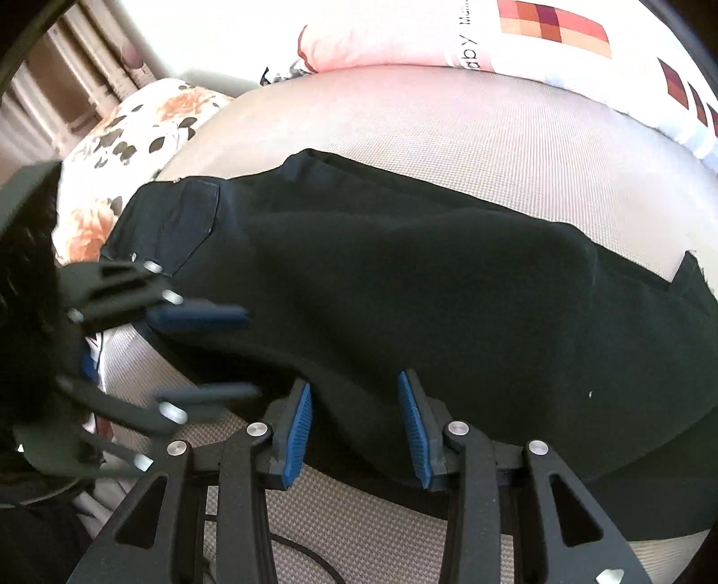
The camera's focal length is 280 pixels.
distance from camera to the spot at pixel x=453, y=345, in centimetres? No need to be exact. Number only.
13
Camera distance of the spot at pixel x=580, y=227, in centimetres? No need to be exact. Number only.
15
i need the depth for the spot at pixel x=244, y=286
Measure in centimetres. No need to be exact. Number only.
19
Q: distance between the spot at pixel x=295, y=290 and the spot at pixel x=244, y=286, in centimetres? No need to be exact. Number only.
5
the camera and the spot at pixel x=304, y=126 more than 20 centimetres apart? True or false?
True.
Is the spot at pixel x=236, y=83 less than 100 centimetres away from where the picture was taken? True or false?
True.
